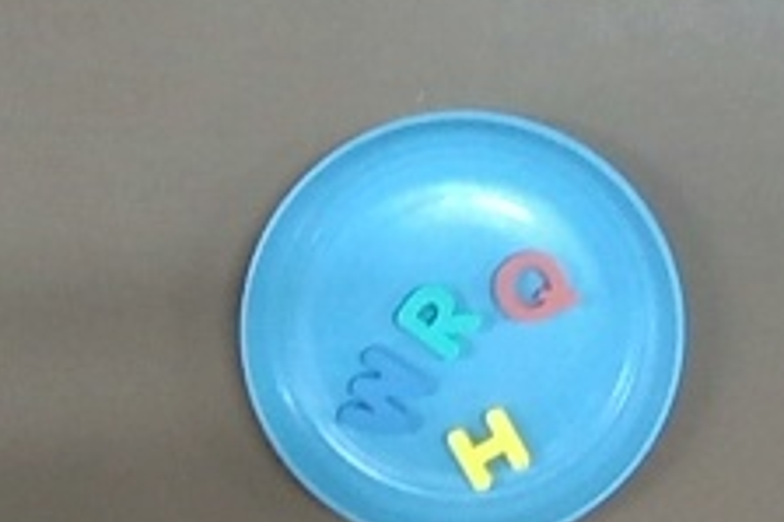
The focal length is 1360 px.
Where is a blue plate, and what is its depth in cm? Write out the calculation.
Pixel: (463, 306)
Opposite edges: (243, 331), (684, 331)
Size in pixels = 684 - 243 = 441 px
Physical size ≈ 19.8 cm
Depth = focal length · physical size / size in pixels = 1360 · 19.8 / 441 = 61.1 cm
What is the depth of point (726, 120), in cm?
61.7
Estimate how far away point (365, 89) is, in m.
0.62
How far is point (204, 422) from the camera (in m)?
0.64
